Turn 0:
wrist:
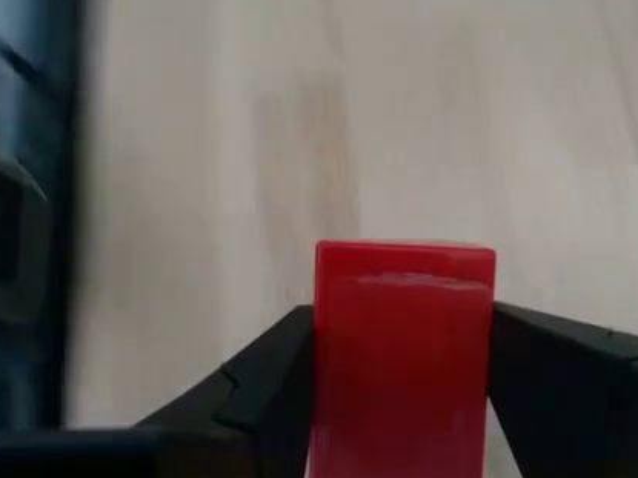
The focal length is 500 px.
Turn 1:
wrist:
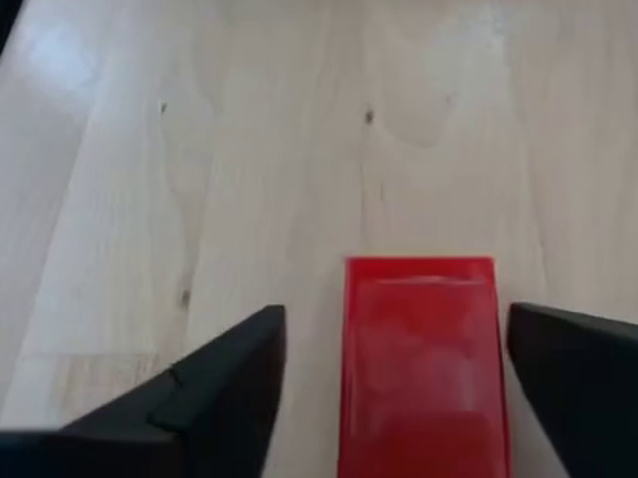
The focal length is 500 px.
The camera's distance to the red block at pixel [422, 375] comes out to 4.0 inches.
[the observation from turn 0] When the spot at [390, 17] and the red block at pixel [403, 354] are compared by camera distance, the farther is the spot at [390, 17].
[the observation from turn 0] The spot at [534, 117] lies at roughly 6.5 inches from the camera.
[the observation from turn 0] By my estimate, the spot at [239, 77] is 7.3 inches from the camera.
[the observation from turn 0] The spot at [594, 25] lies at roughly 6.7 inches from the camera.
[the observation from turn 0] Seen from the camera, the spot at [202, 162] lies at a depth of 7.0 inches.
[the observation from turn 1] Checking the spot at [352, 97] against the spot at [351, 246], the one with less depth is the spot at [351, 246].
